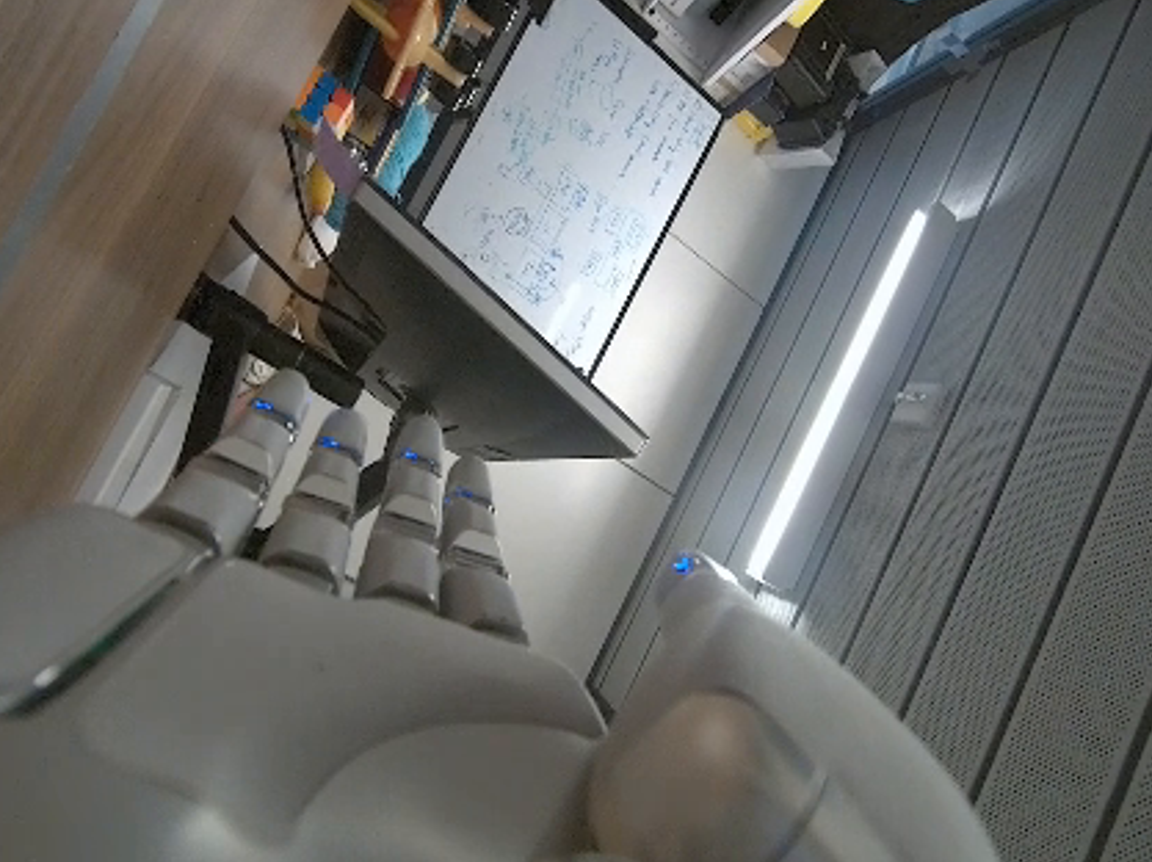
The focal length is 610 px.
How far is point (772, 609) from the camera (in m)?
1.863
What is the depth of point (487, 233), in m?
2.030
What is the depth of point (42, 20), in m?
0.221
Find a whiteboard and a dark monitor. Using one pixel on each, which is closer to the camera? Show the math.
Whiteboard: pixel (584, 147), depth ≈ 207.4 cm
Dark monitor: pixel (462, 357), depth ≈ 67.3 cm
Comparison: 67.3 < 207.4
Answer: dark monitor
